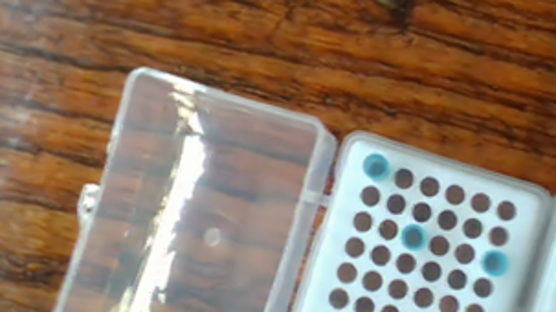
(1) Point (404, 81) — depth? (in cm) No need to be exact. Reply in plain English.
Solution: Point (404, 81) sits 38 centimetres from the camera.
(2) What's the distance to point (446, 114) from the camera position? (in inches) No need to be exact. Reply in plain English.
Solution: From the viewpoint of this photo, point (446, 114) is 15 inches away.
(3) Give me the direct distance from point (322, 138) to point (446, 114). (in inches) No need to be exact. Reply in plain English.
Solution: Straight-line distance, point (322, 138) to point (446, 114): 3 inches.
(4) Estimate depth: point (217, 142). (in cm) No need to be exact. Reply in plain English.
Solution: The distance from the camera to point (217, 142) is 38 centimetres.
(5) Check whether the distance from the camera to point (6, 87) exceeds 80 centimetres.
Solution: no
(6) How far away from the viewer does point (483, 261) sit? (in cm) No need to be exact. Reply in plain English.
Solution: Relative to the camera, point (483, 261) sits at a depth of 31 centimetres.
